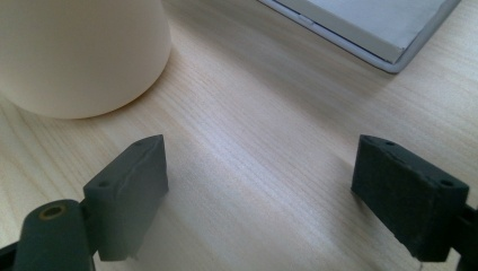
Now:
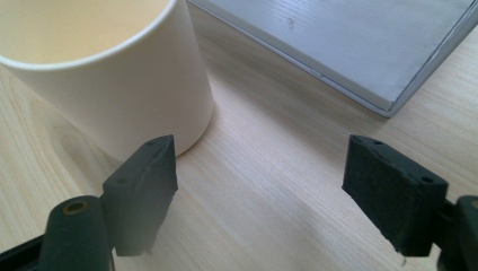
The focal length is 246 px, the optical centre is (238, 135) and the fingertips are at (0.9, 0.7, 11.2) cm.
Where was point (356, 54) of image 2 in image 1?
out of view
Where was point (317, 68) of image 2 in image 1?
[307, 12]
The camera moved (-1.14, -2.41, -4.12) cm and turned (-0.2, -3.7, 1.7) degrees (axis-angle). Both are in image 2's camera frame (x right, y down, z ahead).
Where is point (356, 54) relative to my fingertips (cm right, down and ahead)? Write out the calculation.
In image 1: out of view, so can't triangulate
Estimated depth ≈ 17.6 cm
Right of the camera = (x - centre x) * depth / focal length = (356 - 238) * 17.6 / 246 = 8.4 cm
Down from the camera = (y - centre y) * depth / focal length = (54 - 135) * 17.6 / 246 = -5.8 cm
From the fingertips = (right, down, depth) - fingertips = (8.4, -5.8, 17.6) - (0.9, 0.7, 11.2) = (7.5, -6.5, 6.4) cm
Between the fingers? no
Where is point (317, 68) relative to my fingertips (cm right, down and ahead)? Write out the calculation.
In image 1: (307, 12)
Lens distortion: small
Without the rotation = (307, 12) rotated by (0.2, 3.7, -1.7) degrees = (321, 6)
Shift in y = 6 - 68 = -62 px
Pixels from centre = 6 - 135 = -129 px
Depth = (focal length * move down - pixels from centre * move ahead) / shift = (246 * (-2.41) - (-129) * (-4.12)) / (-62) = (-592.86 - 531.48) / (-62) = -1124.34 / (-62) = 18.1 cm
Right of the camera = (x - centre x) * depth / focal length = (317 - 238) * 18.1 / 246 = 5.8 cm
Down from the camera = (y - centre y) * depth / focal length = (68 - 135) * 18.1 / 246 = -4.9 cm
From the fingertips = (right, down, depth) - fingertips = (5.8, -4.9, 18.1) - (0.9, 0.7, 11.2) = (4.9, -5.6, 6.9) cm
Between the fingers? no
